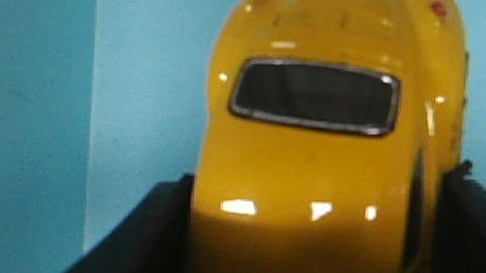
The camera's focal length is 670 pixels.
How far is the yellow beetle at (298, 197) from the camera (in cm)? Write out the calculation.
Real size ~ 4.1 cm
Edges: (196, 186), (432, 213)
Size in pixels = sqrt((432 - 196)**2 + (213 - 186)**2) = 238 px
Distance = focal length * real size / size in pixels = 670 * 4.1 / 238 = 11.5 cm
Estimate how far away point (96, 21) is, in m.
0.257
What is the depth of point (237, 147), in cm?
10.6
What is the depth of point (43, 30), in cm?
21.6
